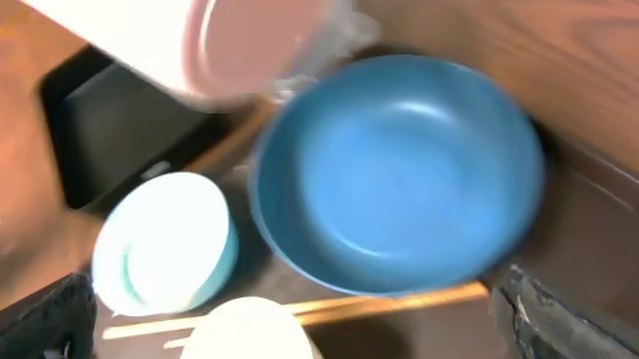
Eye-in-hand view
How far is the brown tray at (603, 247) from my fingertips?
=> 265 millimetres.
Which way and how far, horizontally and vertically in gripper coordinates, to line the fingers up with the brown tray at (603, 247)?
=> Right by 203 millimetres; down by 91 millimetres.
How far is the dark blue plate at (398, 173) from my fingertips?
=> 260 millimetres.
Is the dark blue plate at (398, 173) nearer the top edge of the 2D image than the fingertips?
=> Yes.
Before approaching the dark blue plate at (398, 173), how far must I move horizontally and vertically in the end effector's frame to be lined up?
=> Right by 90 millimetres; down by 81 millimetres.
